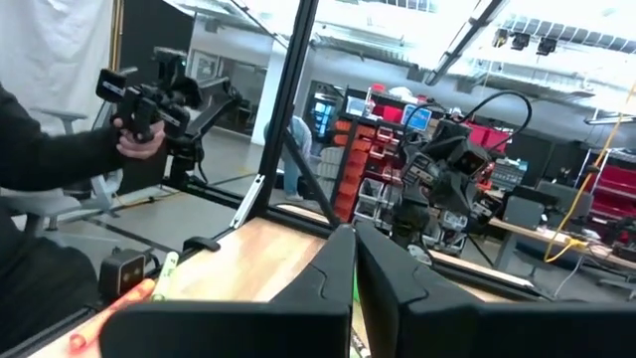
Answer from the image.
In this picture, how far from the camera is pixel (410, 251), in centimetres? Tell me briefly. Roughly 76 cm from the viewpoint.
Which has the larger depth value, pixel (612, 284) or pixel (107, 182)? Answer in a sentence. The more distant is pixel (612, 284).
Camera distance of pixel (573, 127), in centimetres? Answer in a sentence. The camera is 370 cm from pixel (573, 127).
